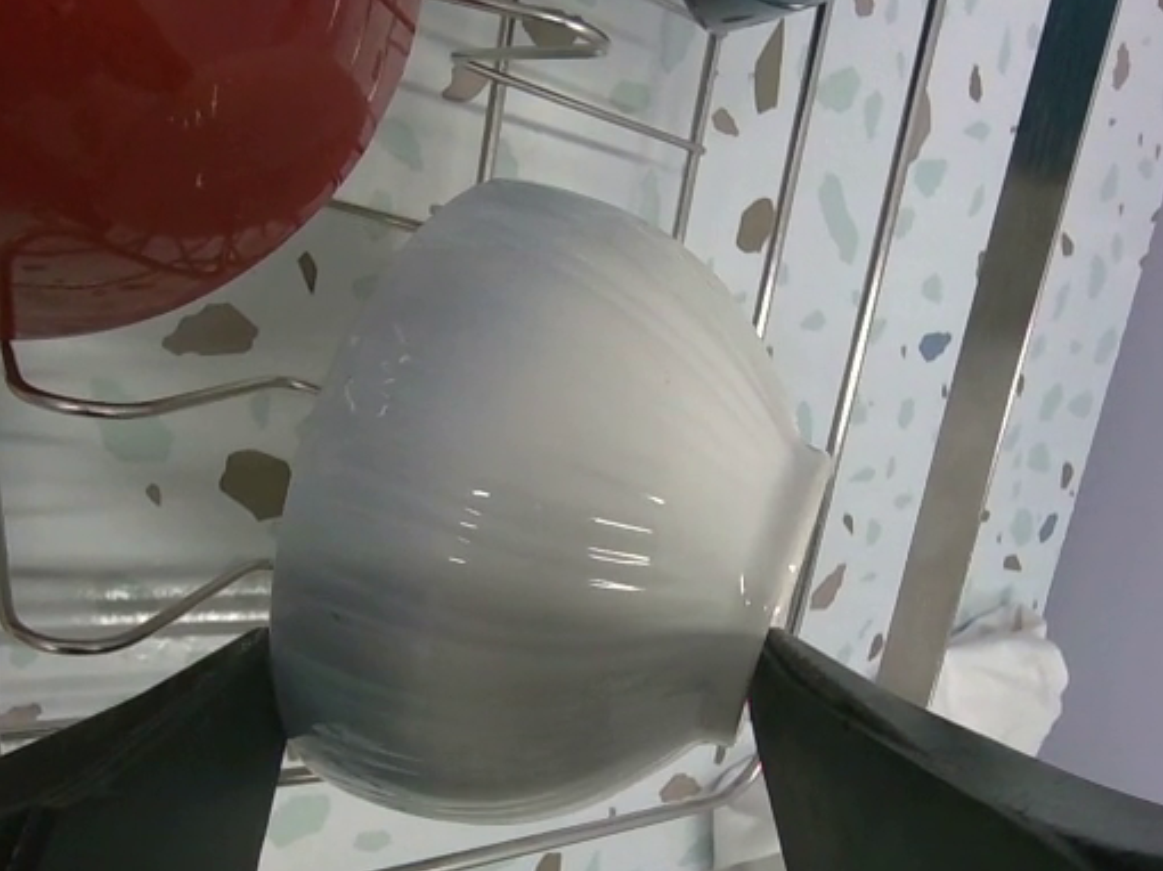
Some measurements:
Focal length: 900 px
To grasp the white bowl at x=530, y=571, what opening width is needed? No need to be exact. approx. 75 mm
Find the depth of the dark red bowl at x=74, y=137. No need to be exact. approx. 93 mm
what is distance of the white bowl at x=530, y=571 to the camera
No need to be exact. approx. 118 mm
